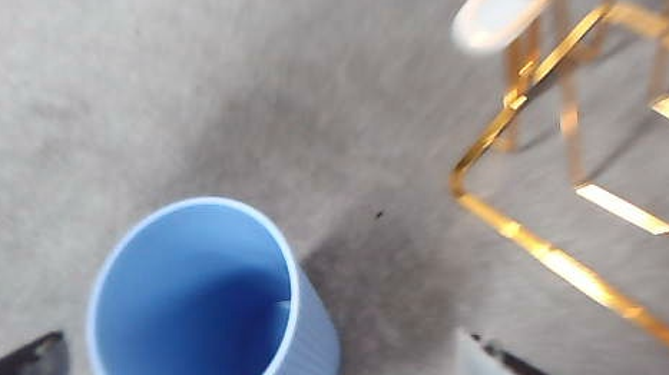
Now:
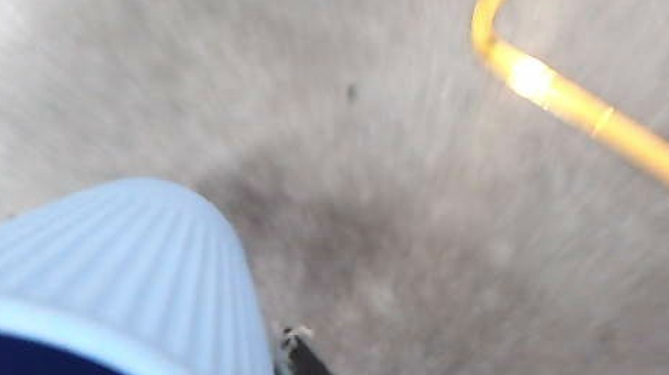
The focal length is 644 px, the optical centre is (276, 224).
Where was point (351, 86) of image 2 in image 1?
[380, 212]
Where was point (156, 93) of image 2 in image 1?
[263, 209]
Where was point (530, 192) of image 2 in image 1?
[481, 276]
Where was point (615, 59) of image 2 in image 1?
[530, 204]
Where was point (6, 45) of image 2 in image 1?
[173, 177]
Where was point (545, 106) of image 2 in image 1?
[490, 228]
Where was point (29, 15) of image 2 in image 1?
[189, 160]
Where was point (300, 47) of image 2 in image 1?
[350, 187]
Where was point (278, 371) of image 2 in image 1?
on the gripper
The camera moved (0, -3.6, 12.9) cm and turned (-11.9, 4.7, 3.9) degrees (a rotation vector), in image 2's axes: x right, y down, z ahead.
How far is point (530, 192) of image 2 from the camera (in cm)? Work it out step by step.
Same point in image 1: (481, 276)
Lens distortion: small
Without the rotation = (481, 276) rotated by (11.9, -4.7, -3.9) degrees = (424, 130)
Parallax in x = 424 − 530 = -106 px
Pixels from centre = 424 − 276 = 148 px
Depth = (focal length × move right − pixels from centre × move ahead) ÷ parallax = (644 × 0 − 148 × 12.9) ÷ (-106) = (0 − 1909.2) ÷ (-106) = -1909.2 ÷ (-106) = 18.0 cm
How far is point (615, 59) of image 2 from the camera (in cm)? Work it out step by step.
Same point in image 1: (530, 204)
Lens distortion: small
Without the rotation = (530, 204) rotated by (11.9, -4.7, -3.9) degrees = (471, 54)
Parallax in x = 471 − 615 = -144 px
Pixels from centre = 471 − 276 = 195 px
Depth = (focal length × move right − pixels from centre × move ahead) ÷ parallax = (644 × 0 − 195 × 12.9) ÷ (-144) = (0 − 2515.5) ÷ (-144) = -2515.5 ÷ (-144) = 17.5 cm
